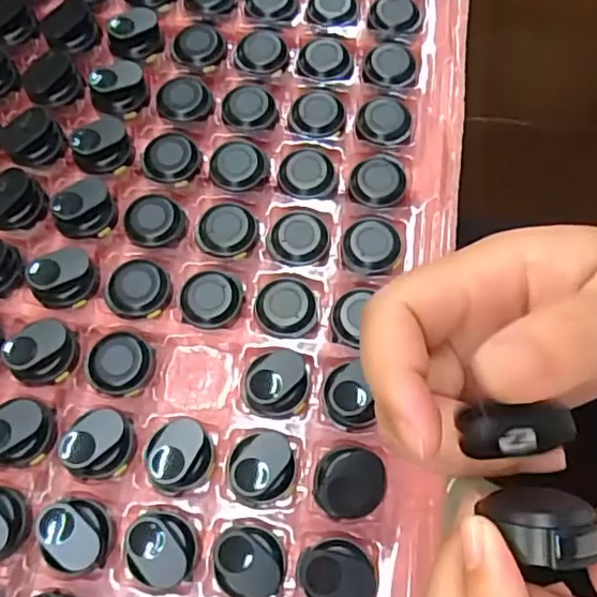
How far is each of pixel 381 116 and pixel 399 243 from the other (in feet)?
0.242

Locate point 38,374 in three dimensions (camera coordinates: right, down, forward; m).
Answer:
(-0.118, 0.035, 0.283)

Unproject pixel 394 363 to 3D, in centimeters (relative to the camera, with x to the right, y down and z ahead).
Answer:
(2.5, 1.7, 16.0)

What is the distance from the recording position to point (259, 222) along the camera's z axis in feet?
1.029

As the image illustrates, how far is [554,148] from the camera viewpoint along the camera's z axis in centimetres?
72.1

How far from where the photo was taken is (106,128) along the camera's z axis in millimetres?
322

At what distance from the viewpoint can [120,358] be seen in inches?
11.12

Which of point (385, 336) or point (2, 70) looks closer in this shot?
point (385, 336)

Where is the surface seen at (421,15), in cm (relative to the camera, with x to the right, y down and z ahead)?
(7.1, -16.3, 35.9)

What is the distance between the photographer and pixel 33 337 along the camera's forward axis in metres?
0.280

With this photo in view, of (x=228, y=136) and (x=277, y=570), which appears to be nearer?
(x=277, y=570)

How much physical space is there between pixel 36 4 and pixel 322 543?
13.29 inches

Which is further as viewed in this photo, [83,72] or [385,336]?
[83,72]

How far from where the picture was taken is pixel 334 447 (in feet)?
0.885

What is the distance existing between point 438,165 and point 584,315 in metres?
0.188

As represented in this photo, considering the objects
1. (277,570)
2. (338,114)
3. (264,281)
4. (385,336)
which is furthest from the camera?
(338,114)

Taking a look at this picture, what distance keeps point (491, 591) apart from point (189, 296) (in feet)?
0.634

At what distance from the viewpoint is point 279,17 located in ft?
1.176

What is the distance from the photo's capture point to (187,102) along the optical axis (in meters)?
0.334

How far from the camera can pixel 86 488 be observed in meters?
0.266

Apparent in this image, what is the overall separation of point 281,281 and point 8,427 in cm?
13.6

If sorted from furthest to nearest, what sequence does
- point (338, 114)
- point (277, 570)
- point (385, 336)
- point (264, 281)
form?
point (338, 114) > point (264, 281) > point (277, 570) > point (385, 336)

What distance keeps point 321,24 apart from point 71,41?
0.141 meters
